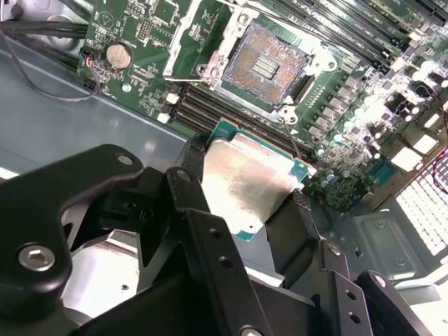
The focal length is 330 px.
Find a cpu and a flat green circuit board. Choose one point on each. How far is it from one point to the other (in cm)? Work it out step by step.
Cpu: pixel (245, 196), depth ≈ 15.3 cm
Flat green circuit board: pixel (354, 100), depth ≈ 29.3 cm
Difference in the image plane ≈ 13.8 cm
Depth difference = 29.3 - 15.3 = 14.0 cm
Straight-line distance = √(difference in the image plane² + depth difference²) = √(13.8² + 14.0²) = 19.7 cm
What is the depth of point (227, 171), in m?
0.14
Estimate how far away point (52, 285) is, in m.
0.06
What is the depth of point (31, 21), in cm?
27.2
